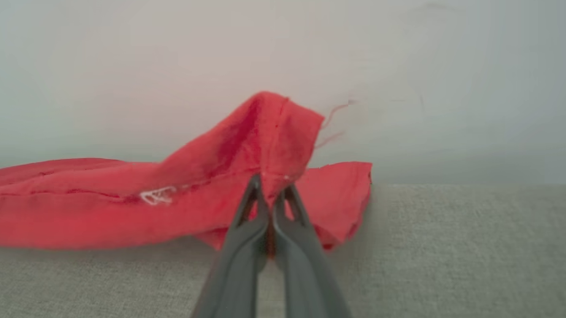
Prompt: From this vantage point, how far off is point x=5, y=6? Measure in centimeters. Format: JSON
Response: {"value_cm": 33}

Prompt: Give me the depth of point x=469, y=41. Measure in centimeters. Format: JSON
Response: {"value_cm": 31}

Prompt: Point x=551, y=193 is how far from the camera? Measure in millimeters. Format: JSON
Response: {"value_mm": 205}

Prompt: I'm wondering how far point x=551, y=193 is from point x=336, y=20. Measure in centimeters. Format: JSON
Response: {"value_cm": 23}

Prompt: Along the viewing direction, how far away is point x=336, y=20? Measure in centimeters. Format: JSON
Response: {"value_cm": 31}

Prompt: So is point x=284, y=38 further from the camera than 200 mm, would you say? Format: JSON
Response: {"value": true}

